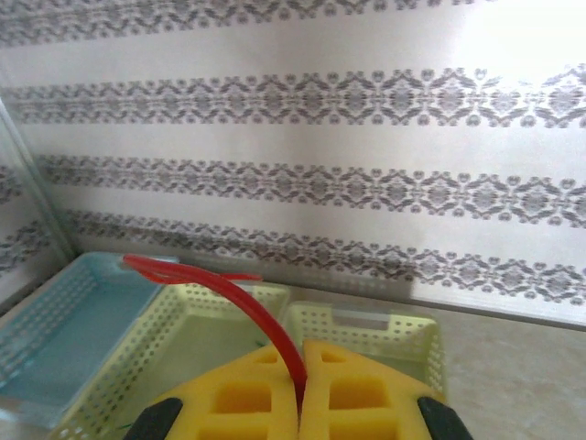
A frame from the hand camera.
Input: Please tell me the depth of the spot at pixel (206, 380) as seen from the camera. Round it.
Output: 7cm
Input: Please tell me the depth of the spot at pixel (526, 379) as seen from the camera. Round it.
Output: 48cm
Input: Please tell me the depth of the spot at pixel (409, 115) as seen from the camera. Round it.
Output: 47cm
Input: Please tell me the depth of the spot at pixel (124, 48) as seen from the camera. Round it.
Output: 55cm
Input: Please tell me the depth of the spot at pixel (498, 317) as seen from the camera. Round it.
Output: 57cm
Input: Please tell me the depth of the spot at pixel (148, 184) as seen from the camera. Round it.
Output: 69cm
